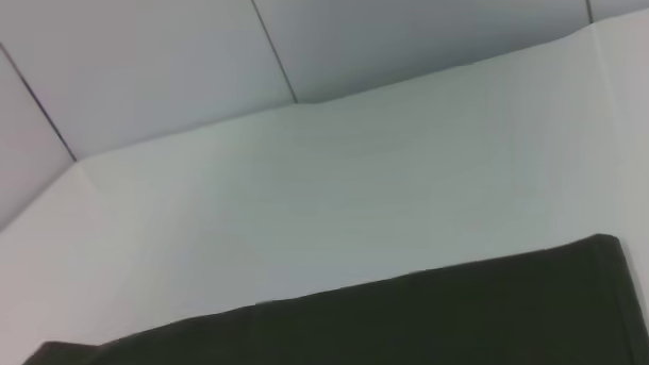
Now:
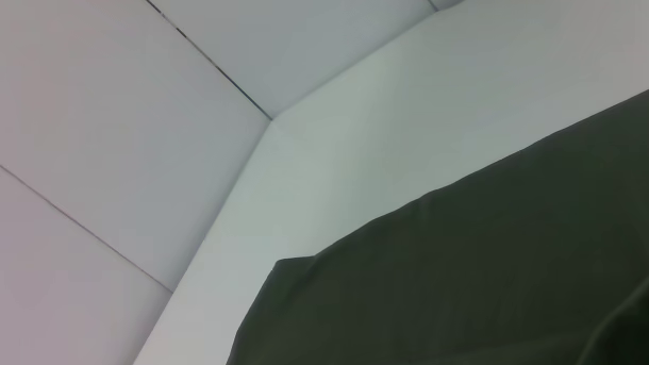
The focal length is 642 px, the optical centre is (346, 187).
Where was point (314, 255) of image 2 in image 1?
[97, 346]
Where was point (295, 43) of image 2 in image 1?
[132, 86]
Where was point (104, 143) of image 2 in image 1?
out of view
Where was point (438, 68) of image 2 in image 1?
[292, 162]
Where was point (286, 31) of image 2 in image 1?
[126, 70]
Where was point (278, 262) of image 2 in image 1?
[47, 343]
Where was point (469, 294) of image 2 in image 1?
out of view
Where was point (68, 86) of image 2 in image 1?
out of view
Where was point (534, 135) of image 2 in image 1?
[396, 268]
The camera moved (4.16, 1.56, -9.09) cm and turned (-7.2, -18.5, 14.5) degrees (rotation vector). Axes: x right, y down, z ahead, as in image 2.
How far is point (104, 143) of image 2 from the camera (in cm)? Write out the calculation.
In image 1: out of view, so can't triangulate
Estimated depth ≈ 98.0 cm
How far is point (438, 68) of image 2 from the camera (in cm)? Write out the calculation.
In image 1: (292, 162)
Lens distortion: small
With the camera's turn undone = (292, 162) rotated by (7.2, 18.5, -14.5) degrees = (486, 67)
Shift in x = 486 - 438 = 48 px
Pixels from centre = 486 - 346 = 140 px
Depth = (focal length · move right - pixels from centre · move ahead) / shift = (642 · 4.16 - 140 · (-9.09)) / 48 = (2670.72 - (-1272.6)) / 48 = 3943.32 / 48 = 82.2 cm
